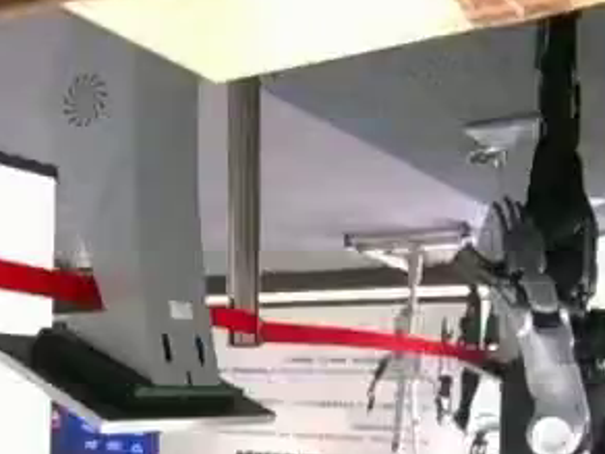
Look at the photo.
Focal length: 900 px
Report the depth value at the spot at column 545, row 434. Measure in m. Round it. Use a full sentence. The depth of the spot at column 545, row 434 is 1.8 metres.
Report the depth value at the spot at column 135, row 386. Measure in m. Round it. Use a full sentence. The depth of the spot at column 135, row 386 is 1.3 metres.
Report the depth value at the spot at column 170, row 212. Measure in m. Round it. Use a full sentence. The depth of the spot at column 170, row 212 is 1.5 metres.
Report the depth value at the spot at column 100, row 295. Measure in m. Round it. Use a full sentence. The depth of the spot at column 100, row 295 is 1.5 metres.
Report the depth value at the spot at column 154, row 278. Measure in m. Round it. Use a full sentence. The depth of the spot at column 154, row 278 is 1.4 metres.
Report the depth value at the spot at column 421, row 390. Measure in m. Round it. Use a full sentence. The depth of the spot at column 421, row 390 is 7.4 metres.
